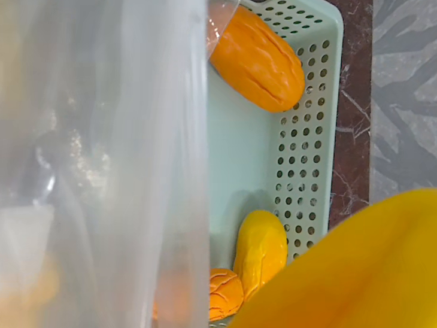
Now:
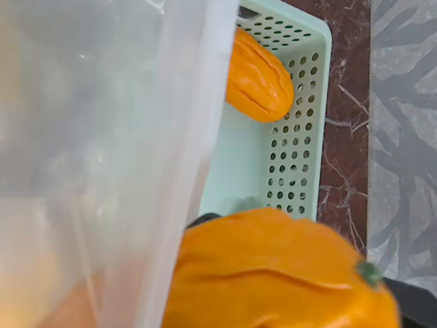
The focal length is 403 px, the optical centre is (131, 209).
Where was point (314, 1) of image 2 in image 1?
hidden
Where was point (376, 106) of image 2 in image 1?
[376, 113]
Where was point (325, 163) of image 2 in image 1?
[333, 168]
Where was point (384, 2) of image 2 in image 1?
[384, 8]
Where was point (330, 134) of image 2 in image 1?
[336, 138]
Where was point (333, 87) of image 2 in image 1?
[337, 92]
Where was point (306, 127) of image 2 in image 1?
[317, 131]
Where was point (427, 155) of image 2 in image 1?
[427, 162]
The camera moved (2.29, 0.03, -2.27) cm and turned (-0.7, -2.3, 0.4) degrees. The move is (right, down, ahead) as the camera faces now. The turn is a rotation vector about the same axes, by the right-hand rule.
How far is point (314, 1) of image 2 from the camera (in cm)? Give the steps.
Match in image 1: hidden, so can't triangulate
Estimated depth: about 55.2 cm
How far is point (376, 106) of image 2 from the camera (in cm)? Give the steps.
Match in image 1: (376, 113)
Lens distortion: small, but non-square pixels can throw off triangulation
Estimated depth: about 68.8 cm
